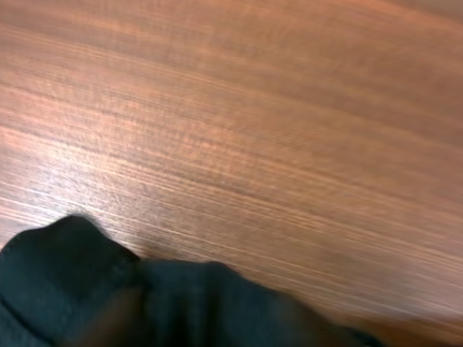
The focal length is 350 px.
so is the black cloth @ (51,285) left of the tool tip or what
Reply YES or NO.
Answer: YES
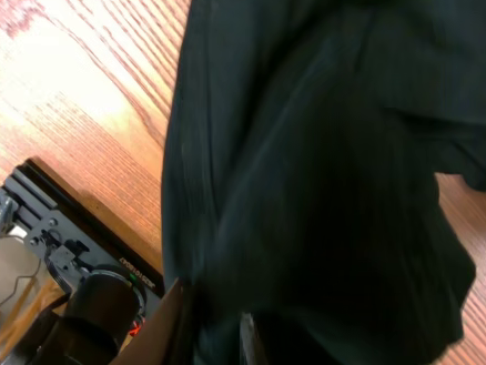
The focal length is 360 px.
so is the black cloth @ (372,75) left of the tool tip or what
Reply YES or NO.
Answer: NO
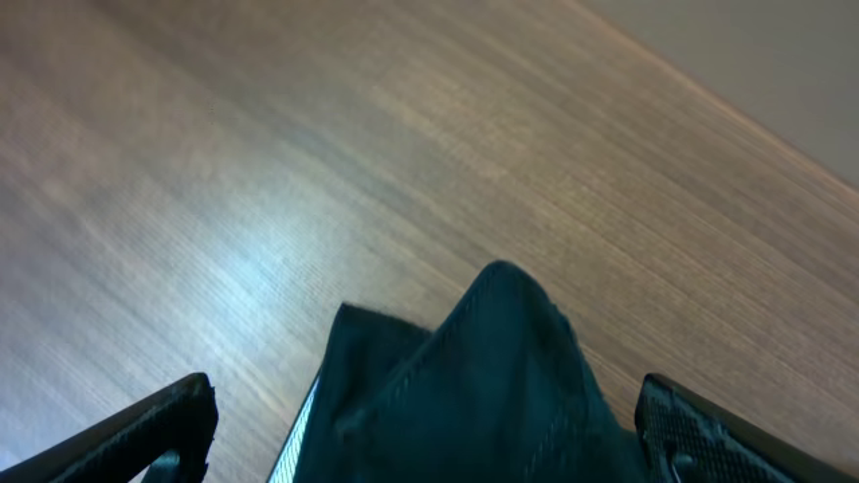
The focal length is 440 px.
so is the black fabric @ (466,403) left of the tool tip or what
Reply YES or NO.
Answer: NO
